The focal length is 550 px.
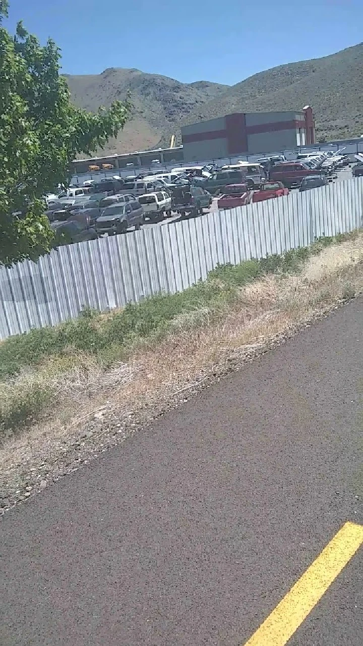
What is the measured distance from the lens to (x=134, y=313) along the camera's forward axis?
1098 cm

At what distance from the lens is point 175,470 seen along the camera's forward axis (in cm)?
473

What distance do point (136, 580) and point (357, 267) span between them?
10578 millimetres

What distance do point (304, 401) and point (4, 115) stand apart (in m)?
4.52

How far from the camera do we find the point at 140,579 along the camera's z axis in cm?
346

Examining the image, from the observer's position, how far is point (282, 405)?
19.1ft

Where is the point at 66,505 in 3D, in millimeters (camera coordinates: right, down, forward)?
(-908, 1443, 4375)

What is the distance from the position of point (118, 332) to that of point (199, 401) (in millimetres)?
3957

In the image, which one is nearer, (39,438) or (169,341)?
(39,438)

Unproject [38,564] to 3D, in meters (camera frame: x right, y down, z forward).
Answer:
(-0.96, 1.63, 3.72)

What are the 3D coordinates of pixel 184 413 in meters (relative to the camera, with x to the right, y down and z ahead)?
(0.03, 0.96, 5.87)

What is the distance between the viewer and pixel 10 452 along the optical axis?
227 inches

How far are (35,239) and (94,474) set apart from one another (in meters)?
3.17

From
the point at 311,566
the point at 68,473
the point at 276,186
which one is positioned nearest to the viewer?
the point at 311,566

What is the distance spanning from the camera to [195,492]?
4.36 metres

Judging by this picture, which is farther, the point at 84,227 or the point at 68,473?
the point at 84,227

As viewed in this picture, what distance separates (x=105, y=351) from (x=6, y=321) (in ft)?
12.1

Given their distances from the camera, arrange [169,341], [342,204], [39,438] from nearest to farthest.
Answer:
1. [39,438]
2. [169,341]
3. [342,204]

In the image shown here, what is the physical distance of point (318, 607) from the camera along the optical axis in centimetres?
312

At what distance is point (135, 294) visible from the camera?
13.4 meters

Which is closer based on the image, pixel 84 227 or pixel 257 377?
pixel 257 377

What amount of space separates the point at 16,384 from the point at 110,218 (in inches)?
803

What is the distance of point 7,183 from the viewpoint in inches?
250
